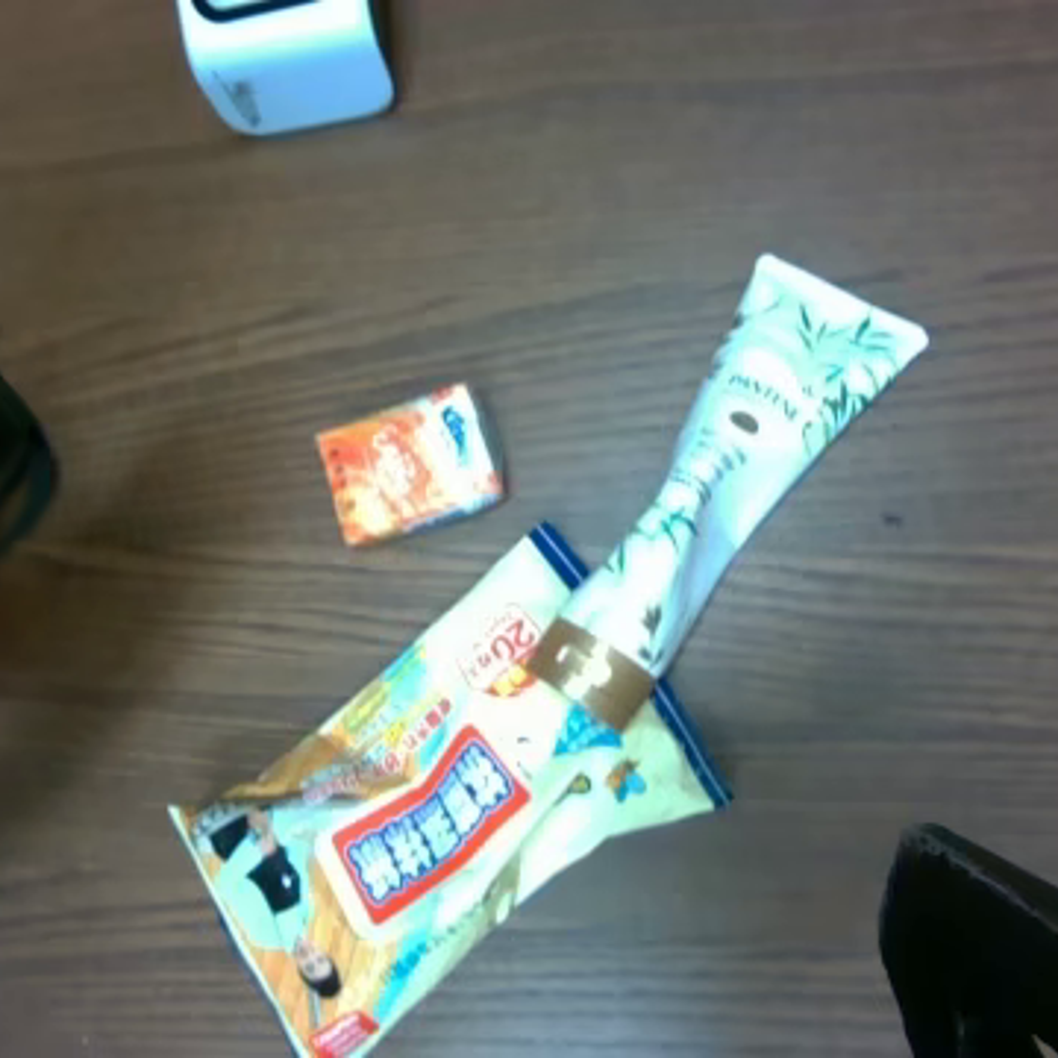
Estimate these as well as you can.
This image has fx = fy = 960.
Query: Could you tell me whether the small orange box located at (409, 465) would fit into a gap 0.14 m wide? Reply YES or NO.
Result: YES
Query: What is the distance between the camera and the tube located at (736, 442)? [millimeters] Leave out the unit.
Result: 372
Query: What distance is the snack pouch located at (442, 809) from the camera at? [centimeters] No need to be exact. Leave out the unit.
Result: 40
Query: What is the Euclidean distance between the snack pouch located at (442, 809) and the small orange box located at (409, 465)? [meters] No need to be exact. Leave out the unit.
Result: 0.15
